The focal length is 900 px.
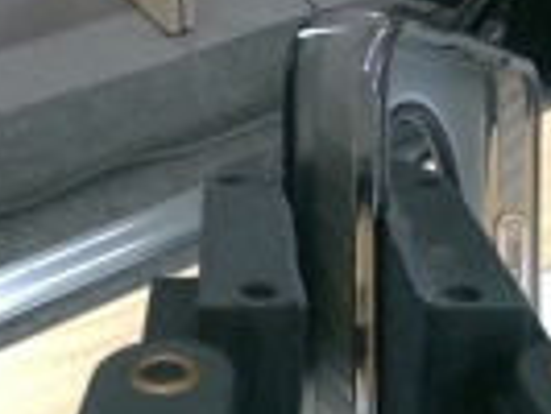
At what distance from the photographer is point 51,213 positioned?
4.626ft

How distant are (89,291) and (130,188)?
215 mm

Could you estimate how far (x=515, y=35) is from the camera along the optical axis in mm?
1591

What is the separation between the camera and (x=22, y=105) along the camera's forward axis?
1.62m

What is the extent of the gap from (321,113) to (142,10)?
1833 millimetres

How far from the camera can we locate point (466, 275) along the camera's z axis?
82 millimetres

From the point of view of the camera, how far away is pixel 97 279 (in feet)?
4.36

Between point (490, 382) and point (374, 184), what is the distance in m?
0.03

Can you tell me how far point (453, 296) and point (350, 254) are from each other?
0.02 m

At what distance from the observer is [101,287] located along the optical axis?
4.334 ft

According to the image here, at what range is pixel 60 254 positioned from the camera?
1.34 m

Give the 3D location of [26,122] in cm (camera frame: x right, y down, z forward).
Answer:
(-44.2, -15.2, 158.2)

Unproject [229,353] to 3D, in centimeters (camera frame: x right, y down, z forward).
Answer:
(-0.4, 1.3, 8.0)

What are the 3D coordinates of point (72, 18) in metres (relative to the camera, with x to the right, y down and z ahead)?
(-0.423, -0.393, 1.847)

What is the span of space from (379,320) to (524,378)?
0.03 metres

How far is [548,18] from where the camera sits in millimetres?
1529

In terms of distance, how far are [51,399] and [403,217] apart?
29.3 cm

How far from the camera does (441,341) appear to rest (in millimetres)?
78
